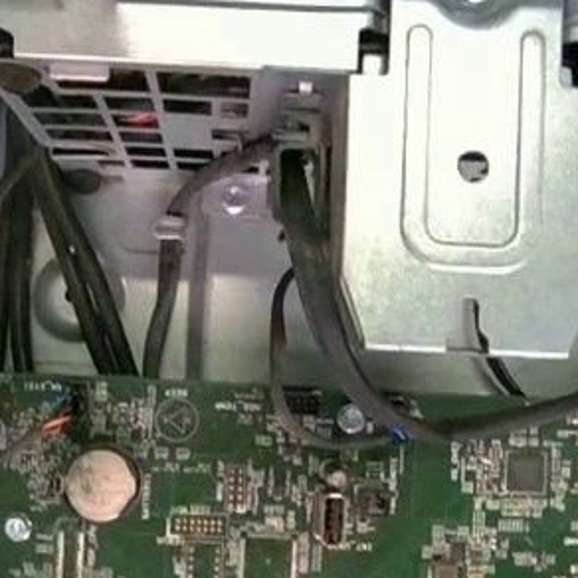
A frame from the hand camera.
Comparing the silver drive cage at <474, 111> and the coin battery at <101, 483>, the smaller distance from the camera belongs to the silver drive cage.
